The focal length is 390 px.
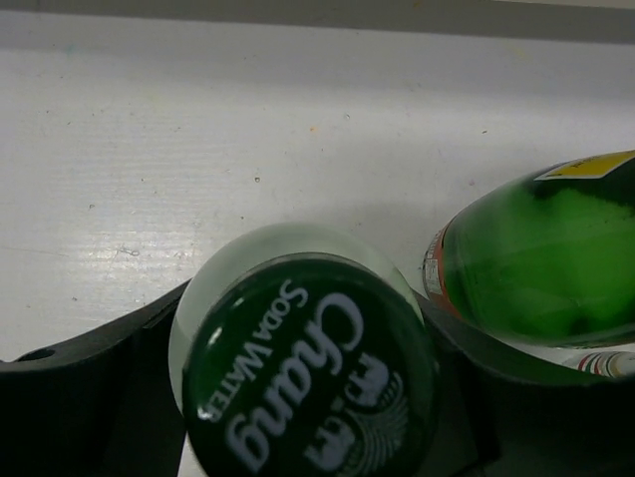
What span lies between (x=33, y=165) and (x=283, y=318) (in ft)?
0.662

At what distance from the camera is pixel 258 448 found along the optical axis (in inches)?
2.58

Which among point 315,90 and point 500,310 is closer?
point 500,310

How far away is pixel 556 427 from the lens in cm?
5.1

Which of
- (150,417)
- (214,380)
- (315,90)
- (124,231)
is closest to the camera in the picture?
(214,380)

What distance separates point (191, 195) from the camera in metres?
0.208

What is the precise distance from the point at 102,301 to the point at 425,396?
17.7 cm

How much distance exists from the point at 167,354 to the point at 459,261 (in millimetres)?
116

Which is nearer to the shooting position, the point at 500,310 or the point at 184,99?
the point at 500,310

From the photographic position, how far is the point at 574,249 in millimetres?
108

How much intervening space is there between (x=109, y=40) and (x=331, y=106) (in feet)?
0.429

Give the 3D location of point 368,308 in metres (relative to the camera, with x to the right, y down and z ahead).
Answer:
(0.009, 0.013, 0.071)

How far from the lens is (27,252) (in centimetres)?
19.4

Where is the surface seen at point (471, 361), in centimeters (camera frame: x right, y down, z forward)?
(3.0, 2.4, 7.5)

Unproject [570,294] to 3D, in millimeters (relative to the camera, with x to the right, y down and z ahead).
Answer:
(74, 16, 113)

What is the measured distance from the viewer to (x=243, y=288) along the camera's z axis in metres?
0.072

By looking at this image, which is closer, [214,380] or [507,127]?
[214,380]

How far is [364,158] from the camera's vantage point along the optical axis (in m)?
0.221

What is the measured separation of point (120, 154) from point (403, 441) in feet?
0.661

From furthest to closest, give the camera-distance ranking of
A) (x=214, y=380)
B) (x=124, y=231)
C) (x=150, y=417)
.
1. (x=124, y=231)
2. (x=150, y=417)
3. (x=214, y=380)

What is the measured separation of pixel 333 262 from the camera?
7.6 cm

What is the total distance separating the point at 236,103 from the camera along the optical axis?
0.219 m

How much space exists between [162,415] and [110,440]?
2.7 centimetres
